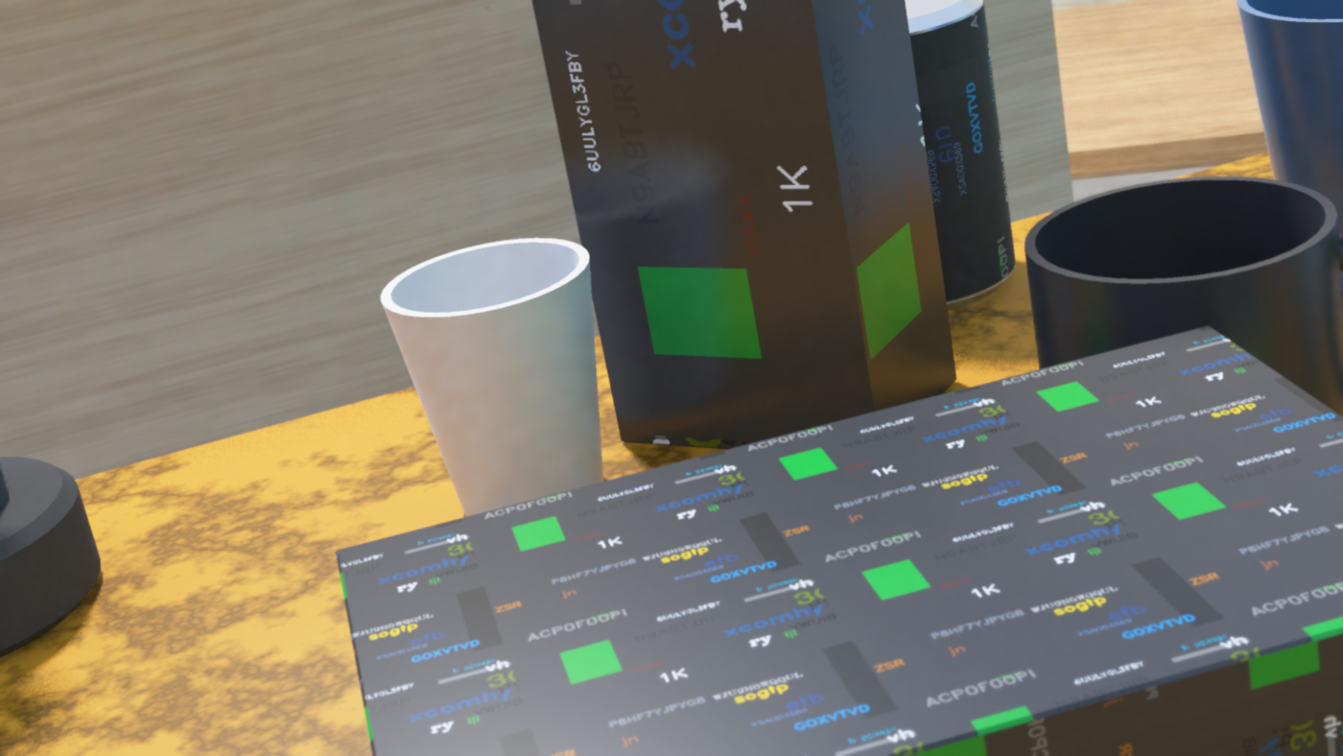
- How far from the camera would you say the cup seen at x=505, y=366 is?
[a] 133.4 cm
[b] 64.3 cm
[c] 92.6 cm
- b
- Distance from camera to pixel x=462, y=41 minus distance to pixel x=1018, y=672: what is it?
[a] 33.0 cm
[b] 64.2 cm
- b
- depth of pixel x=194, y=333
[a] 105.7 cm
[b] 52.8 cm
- a
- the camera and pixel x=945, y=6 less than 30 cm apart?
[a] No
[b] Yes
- a
